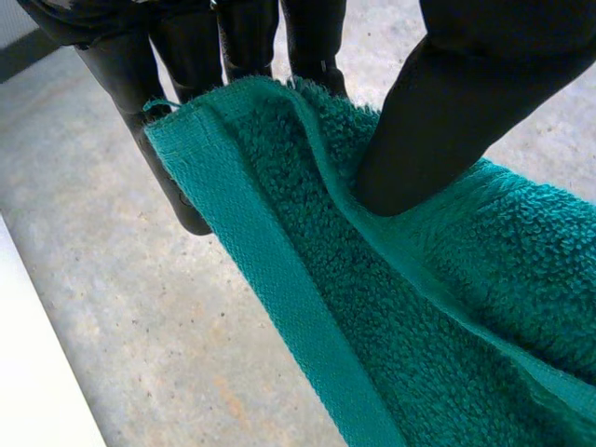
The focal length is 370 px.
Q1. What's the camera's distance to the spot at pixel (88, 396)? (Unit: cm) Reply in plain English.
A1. The spot at pixel (88, 396) is at a depth of 69.0 centimetres.

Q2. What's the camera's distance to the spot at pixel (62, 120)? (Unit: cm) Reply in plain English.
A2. The spot at pixel (62, 120) is at a depth of 97.6 centimetres.

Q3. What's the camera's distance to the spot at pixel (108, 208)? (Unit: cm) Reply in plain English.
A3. The spot at pixel (108, 208) is at a depth of 85.1 centimetres.

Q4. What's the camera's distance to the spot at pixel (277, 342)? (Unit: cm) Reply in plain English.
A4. The spot at pixel (277, 342) is at a depth of 68.5 centimetres.

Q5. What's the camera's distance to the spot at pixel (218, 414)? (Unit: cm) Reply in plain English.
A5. The spot at pixel (218, 414) is at a depth of 64.8 centimetres.

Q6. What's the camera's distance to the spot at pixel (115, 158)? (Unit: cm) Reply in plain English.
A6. The spot at pixel (115, 158) is at a depth of 90.5 centimetres.

